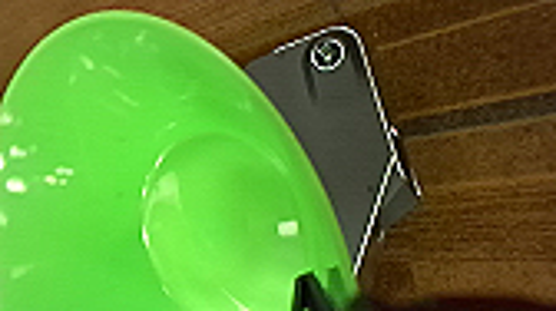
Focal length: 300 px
Is the spot at column 230, row 14 at less than 200 cm from the camera? Answer: yep
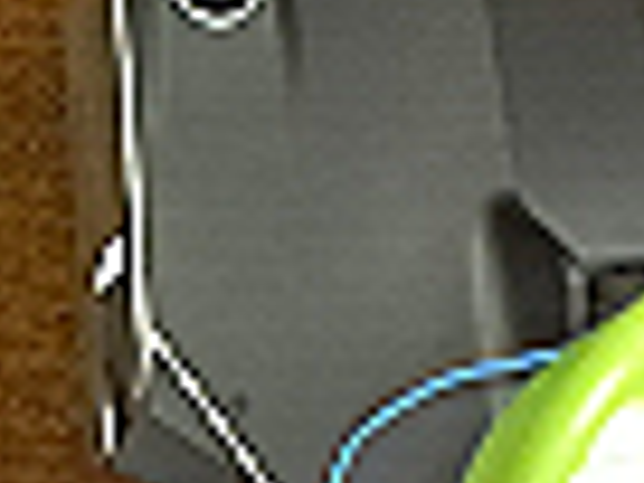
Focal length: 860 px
Is the spot at column 175, row 279 at less than 80 cm from the camera? Answer: yep
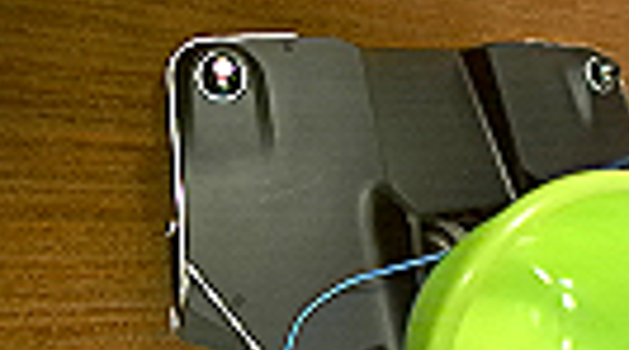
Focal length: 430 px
Is the glossy lime-green bowl located at column 569, row 295 at less than 30 cm from the camera? Answer: yep
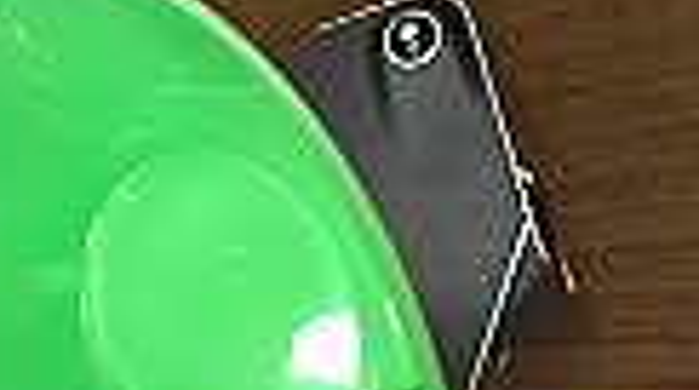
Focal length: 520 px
Is the bright green bowl located at column 94, row 243 at less than 9 cm from the camera? Answer: nope
